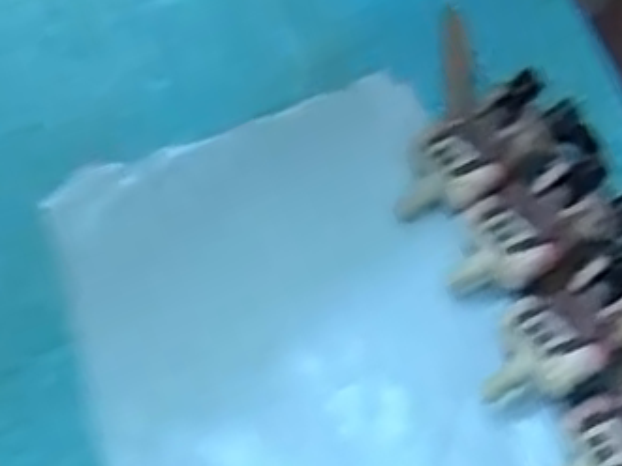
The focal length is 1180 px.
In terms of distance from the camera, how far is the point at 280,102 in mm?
387

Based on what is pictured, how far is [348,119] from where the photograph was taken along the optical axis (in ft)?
1.239

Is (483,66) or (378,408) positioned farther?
(483,66)

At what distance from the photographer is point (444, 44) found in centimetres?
39.2

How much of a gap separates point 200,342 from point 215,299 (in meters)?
0.016

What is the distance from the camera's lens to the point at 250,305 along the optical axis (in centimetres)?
33.8

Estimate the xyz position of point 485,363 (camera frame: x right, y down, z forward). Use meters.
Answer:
(0.047, 0.035, 0.315)

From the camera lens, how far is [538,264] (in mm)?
313

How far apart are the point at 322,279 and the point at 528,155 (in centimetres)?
7.0

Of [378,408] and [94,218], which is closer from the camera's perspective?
[378,408]

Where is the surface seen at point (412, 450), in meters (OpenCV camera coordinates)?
(0.027, 0.057, 0.305)

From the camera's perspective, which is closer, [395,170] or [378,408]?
[378,408]

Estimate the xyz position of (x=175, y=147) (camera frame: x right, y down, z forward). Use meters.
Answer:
(-0.042, -0.027, 0.380)

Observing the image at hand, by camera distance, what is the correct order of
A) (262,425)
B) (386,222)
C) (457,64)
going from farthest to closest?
(457,64) → (386,222) → (262,425)

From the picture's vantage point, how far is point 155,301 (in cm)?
34.5

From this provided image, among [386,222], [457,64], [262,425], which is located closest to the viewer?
[262,425]

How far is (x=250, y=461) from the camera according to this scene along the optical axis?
1.009 feet

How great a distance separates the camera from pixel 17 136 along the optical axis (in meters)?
0.388

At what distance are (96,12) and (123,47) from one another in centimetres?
2.0

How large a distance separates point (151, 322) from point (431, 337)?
3.17 inches

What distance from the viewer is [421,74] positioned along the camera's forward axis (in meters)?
0.386

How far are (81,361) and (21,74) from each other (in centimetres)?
11.7

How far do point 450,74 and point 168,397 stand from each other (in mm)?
141
